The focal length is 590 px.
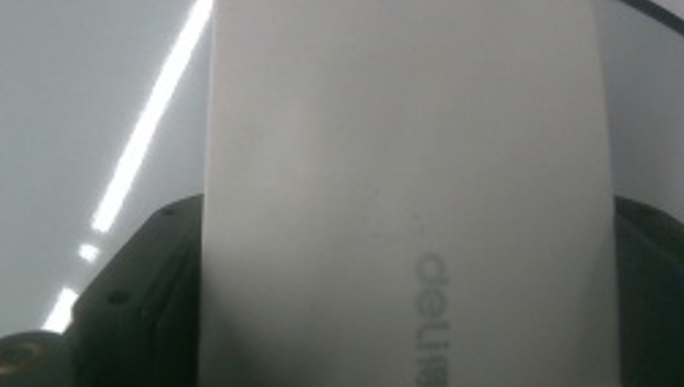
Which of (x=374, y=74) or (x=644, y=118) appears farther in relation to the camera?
(x=644, y=118)

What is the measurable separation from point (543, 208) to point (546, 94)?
0.02 meters

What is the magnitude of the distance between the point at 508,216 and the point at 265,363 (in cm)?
4.0

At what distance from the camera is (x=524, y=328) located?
8.4cm

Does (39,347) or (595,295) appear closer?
(39,347)

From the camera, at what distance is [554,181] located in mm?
88

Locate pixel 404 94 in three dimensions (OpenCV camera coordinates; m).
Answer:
(0.009, -0.015, 0.088)

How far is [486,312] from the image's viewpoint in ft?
0.27

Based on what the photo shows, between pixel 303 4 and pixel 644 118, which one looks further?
pixel 644 118

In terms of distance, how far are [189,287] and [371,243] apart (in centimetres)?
2.6

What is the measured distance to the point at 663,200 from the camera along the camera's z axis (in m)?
0.16

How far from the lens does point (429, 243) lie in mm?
84

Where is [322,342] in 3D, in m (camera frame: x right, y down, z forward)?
(-0.003, 0.021, 0.082)

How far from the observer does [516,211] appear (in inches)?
3.40

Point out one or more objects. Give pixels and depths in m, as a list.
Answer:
- white eraser [401, 227]: 0.084 m

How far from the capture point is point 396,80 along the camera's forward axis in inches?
3.47

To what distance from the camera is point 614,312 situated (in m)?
0.09
